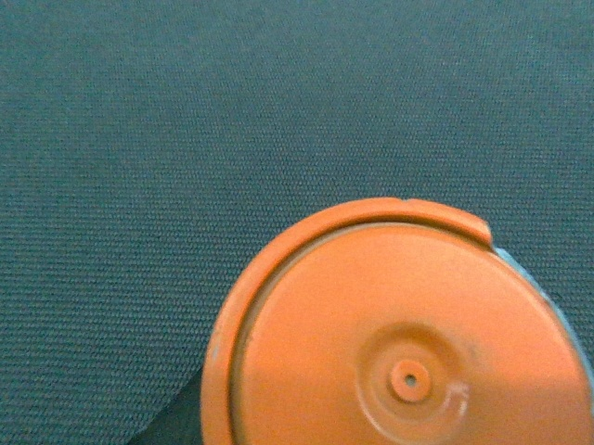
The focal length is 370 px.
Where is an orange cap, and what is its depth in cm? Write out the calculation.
Pixel: (380, 326)
Edges: (217, 321), (560, 321)
Apparent span = 560 - 217 = 343 px
Physical span: about 5.9 cm
Distance from the camera = focal length * physical span / apparent span = 370 * 5.9 / 343 = 6.4 cm
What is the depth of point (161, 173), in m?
0.146
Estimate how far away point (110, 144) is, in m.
0.154
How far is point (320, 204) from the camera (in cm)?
13.7
